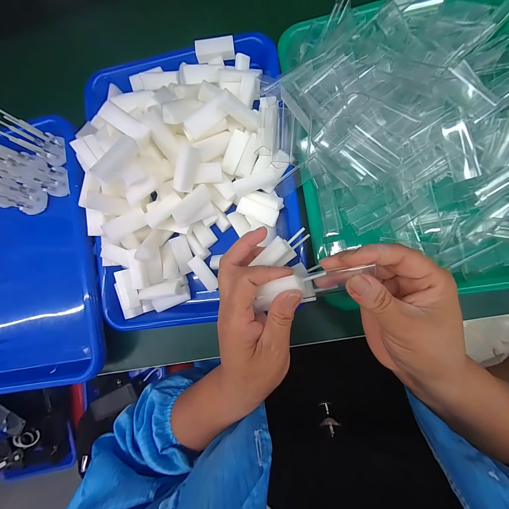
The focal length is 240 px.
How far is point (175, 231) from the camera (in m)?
0.213
